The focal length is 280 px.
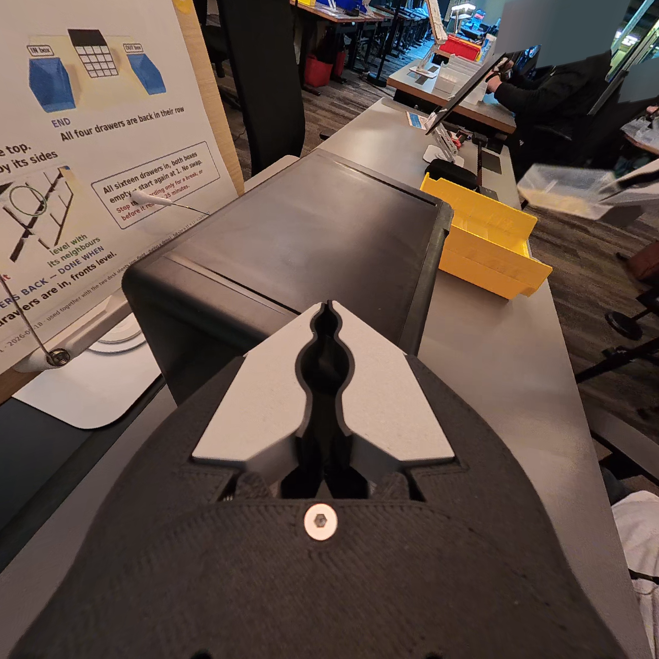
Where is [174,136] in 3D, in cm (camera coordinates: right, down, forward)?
(-13.7, -17.0, 24.3)

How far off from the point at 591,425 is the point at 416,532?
76.5cm

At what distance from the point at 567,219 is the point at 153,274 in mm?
4107

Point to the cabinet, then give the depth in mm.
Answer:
(303, 228), 199 mm

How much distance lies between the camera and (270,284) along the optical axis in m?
0.159

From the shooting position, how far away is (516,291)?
574 millimetres

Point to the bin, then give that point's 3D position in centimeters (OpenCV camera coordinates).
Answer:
(488, 246), at (30.1, -15.8, 52.4)

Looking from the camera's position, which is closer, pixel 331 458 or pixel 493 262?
pixel 331 458

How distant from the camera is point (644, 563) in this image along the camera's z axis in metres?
0.351

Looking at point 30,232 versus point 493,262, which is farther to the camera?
point 493,262

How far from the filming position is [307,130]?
2835mm

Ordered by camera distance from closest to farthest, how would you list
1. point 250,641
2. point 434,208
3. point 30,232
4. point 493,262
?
point 250,641, point 30,232, point 434,208, point 493,262

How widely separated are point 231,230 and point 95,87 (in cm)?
13.5

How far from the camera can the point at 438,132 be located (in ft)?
3.461

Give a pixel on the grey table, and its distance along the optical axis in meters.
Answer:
(481, 356), 0.472 meters

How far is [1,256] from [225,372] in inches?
7.00

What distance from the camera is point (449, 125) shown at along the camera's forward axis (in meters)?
1.472

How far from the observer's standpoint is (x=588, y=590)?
0.296 meters

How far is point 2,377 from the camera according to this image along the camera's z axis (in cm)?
16.7

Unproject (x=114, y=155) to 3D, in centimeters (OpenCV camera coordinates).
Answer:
(-15.8, -12.7, 20.3)
